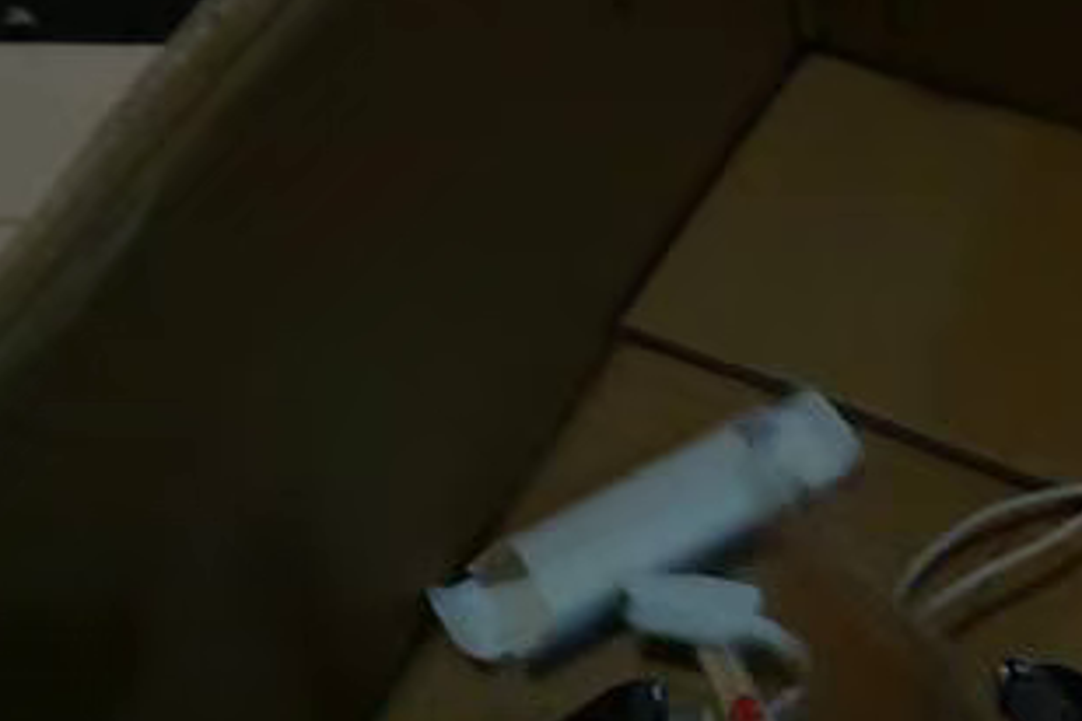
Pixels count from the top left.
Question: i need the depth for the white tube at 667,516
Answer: 379 millimetres

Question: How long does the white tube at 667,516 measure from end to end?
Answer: 121 millimetres

